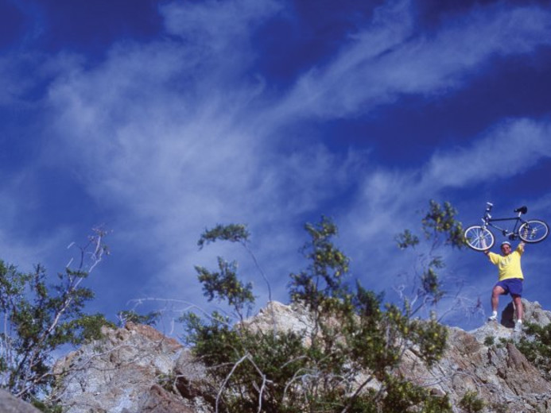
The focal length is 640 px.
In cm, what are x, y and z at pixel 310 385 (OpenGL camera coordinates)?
(78, -397, -1425)

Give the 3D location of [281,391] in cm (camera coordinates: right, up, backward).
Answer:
(12, -403, -1398)

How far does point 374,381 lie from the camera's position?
1831 centimetres

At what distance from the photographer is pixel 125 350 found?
1989cm

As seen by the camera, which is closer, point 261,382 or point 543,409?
point 261,382

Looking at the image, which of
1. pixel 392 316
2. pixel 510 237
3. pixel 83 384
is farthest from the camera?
pixel 510 237

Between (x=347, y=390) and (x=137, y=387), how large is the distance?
6661 millimetres

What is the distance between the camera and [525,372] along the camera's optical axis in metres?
22.7

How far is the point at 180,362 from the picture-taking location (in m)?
17.6

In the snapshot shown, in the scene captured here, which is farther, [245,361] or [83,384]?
[83,384]

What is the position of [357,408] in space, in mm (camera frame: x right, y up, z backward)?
(1824, -4505, -14315)

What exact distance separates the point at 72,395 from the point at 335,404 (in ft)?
27.1

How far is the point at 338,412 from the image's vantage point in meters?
14.1

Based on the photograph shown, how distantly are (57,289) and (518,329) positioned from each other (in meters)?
17.9

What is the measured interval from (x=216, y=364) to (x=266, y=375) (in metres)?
1.50

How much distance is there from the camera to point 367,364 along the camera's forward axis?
45.3ft

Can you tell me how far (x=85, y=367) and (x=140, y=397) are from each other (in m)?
2.99

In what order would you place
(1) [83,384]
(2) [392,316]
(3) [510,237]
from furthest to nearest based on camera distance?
1. (3) [510,237]
2. (1) [83,384]
3. (2) [392,316]

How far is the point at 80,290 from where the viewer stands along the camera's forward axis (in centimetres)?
1944

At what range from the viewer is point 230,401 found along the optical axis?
14.7 metres

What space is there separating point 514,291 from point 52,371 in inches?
749

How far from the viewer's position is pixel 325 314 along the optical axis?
14.6 meters

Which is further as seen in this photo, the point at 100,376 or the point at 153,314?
the point at 100,376
